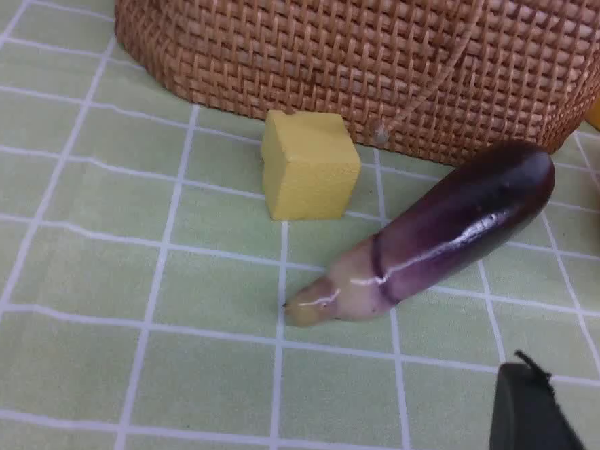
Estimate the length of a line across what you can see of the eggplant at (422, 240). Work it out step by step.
True span: about 3.3 cm
Endpoints: (402, 213), (448, 276)
Span in pixels = sqrt((448 - 402)^2 + (276 - 213)^2) = 78 px
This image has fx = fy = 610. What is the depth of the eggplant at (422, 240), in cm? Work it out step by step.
Depth = focal length * true span / span in pixels = 610 * 3.3 / 78 = 25.8 cm
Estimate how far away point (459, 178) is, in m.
0.272
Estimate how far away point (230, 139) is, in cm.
30.6
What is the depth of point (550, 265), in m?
0.322
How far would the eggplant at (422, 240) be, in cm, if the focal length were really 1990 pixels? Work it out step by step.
Depth = focal length * true span / span in pixels = 1990 * 3.3 / 78 = 84.2 cm
